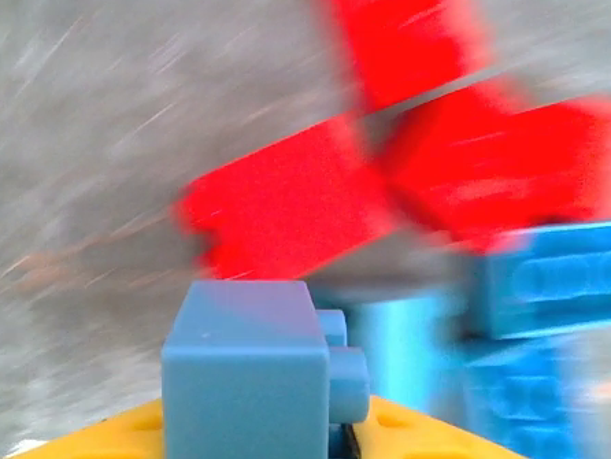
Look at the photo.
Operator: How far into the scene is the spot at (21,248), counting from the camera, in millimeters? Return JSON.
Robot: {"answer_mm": 138}
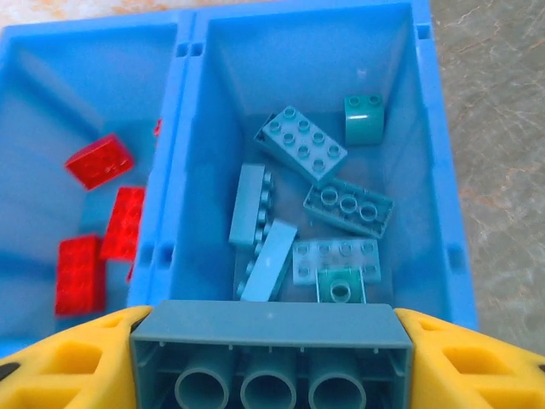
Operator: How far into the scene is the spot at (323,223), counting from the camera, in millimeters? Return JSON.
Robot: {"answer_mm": 271}
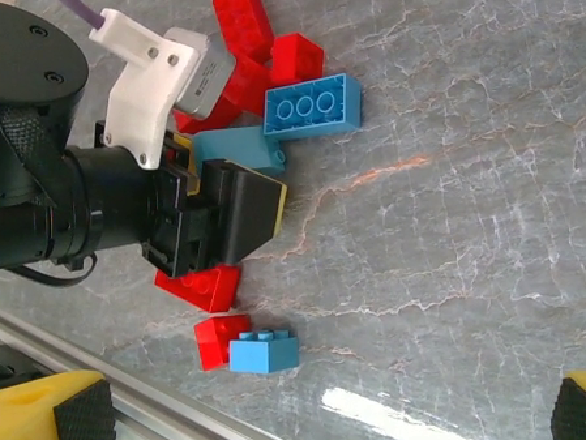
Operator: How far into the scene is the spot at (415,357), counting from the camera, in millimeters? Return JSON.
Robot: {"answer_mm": 292}
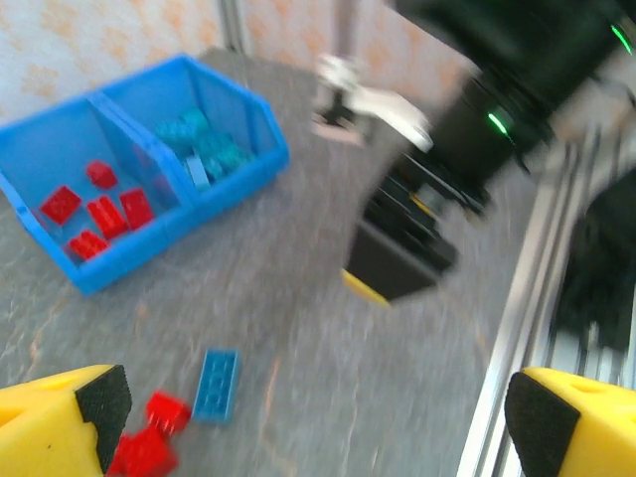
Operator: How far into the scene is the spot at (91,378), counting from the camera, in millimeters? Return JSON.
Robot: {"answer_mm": 80}
